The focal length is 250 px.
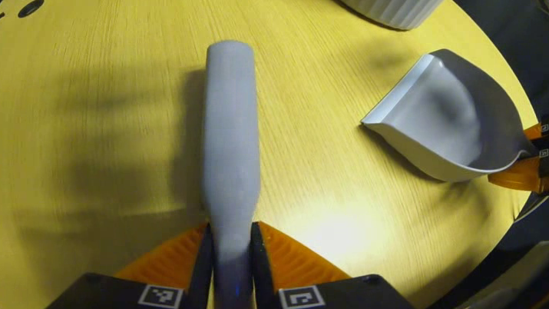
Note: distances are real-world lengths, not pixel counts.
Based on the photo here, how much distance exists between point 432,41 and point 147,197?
17.80 inches

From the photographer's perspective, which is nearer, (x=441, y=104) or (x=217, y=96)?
(x=217, y=96)

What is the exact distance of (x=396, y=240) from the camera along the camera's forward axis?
0.647 ft

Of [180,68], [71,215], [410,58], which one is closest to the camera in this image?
[71,215]

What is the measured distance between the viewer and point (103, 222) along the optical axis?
0.485ft

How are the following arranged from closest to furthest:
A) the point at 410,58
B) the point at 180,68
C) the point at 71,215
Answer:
the point at 71,215
the point at 180,68
the point at 410,58

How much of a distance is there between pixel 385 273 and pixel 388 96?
0.198 metres

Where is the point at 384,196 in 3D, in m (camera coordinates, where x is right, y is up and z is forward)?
(0.100, -0.046, 0.205)

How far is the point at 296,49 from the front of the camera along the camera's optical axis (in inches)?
9.09

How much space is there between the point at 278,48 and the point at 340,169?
14.6cm

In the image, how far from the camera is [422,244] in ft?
0.665

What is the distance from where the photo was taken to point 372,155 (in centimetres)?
21.4

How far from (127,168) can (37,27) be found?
0.903 feet

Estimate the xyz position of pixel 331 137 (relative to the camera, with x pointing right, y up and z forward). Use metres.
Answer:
(0.050, 0.015, 0.209)

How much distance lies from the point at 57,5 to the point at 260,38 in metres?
0.306

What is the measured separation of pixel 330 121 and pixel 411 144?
0.268 feet

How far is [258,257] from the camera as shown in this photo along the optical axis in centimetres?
11.4

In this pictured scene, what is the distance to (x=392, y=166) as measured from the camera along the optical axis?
21.6 cm

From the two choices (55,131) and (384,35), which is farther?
(384,35)

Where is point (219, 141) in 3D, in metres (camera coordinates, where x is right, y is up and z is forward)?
(-0.030, 0.008, 0.131)

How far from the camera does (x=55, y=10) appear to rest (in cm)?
17.5

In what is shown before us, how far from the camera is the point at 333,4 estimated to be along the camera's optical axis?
0.272 metres
